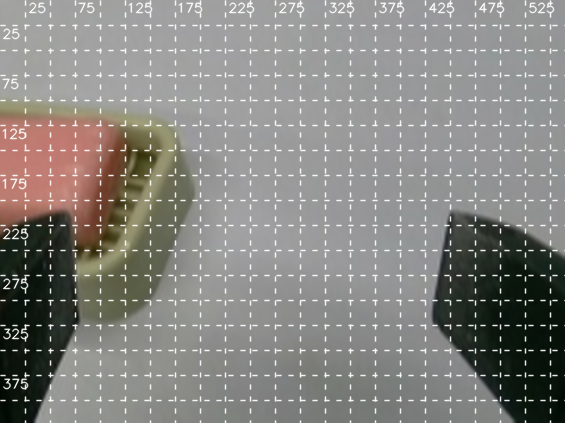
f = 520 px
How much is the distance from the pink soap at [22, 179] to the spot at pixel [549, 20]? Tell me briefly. It comes to 11.3 inches.
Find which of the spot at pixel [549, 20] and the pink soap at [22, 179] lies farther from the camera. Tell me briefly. The spot at pixel [549, 20], it's more distant.
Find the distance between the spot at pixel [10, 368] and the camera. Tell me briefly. It's roughly 2.7 inches from the lens.
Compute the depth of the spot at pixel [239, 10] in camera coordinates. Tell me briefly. The camera is 13.0 inches from the spot at pixel [239, 10].
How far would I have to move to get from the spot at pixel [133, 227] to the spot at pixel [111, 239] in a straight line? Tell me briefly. Approximately 0.8 inches.
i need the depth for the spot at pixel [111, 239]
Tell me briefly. The spot at pixel [111, 239] sits about 8.1 inches away.
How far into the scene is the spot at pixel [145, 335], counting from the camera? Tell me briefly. Somewhere near 7.8 inches.
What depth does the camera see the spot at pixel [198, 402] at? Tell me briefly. Approximately 7.2 inches.
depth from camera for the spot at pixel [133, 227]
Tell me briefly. Looks like 7.5 inches.
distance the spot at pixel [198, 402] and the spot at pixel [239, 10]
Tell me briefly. 9.6 inches
